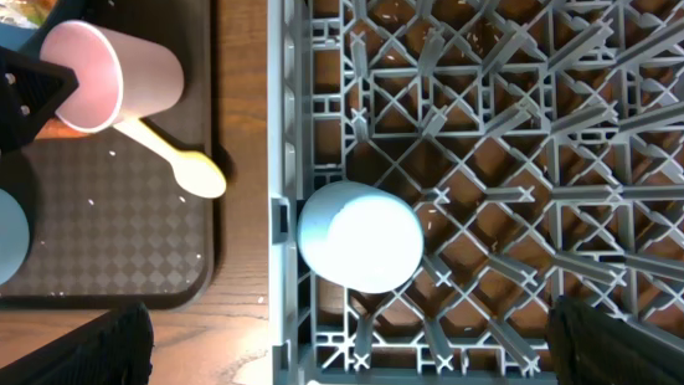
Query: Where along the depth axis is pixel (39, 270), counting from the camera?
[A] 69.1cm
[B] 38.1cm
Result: [B]
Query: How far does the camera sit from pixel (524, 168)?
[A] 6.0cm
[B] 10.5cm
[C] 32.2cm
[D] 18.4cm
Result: [C]
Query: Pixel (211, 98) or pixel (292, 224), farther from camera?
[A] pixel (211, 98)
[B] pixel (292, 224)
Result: [A]
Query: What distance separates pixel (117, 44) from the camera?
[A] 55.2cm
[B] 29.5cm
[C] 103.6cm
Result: [B]
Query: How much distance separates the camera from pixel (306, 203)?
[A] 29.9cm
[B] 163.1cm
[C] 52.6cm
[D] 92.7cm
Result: [A]
